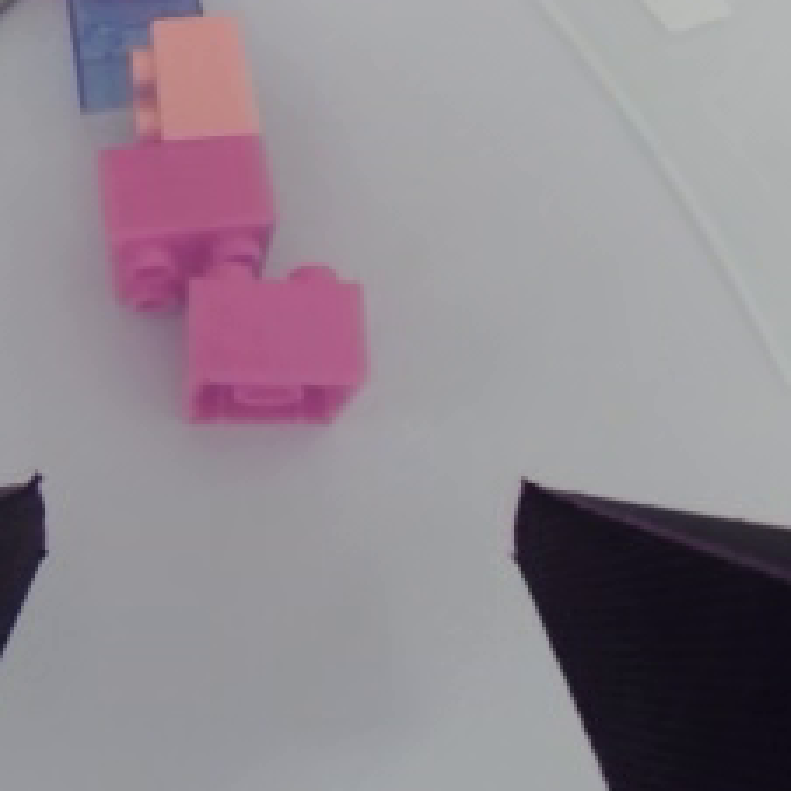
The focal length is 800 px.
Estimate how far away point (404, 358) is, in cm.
17.1
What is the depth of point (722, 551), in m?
0.060
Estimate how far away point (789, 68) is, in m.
0.233
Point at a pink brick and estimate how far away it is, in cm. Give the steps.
Position in the image: (187, 187)
Endpoints: (106, 234), (276, 205)
Apparent span = sqrt((276 - 106)^2 + (234 - 205)^2) = 172 px
True span ≈ 3.1 cm
Distance = focal length * true span / apparent span = 800 * 3.1 / 172 = 14.4 cm
